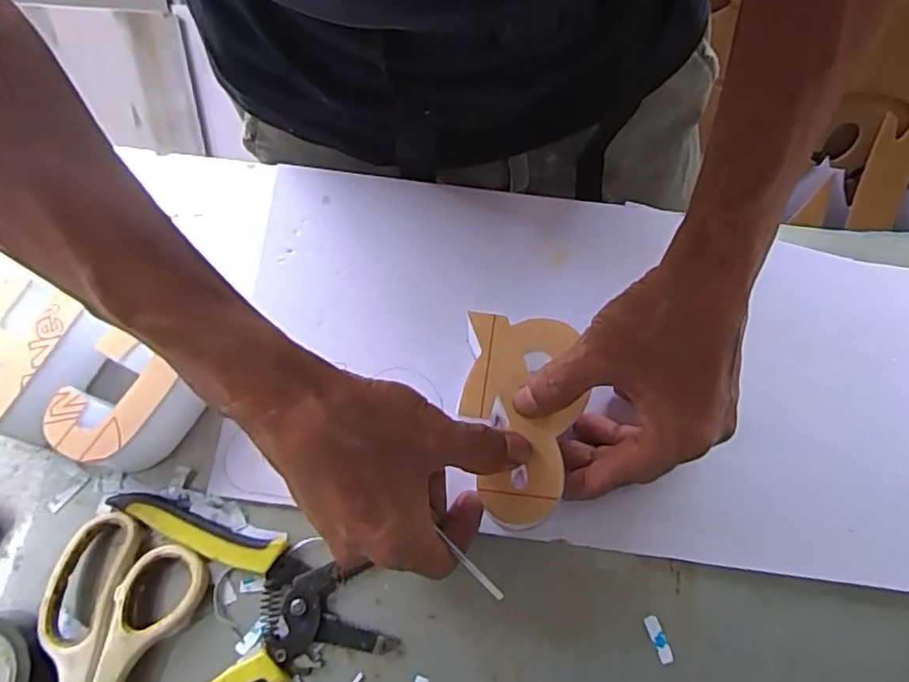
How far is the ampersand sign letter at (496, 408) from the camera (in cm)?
33.6
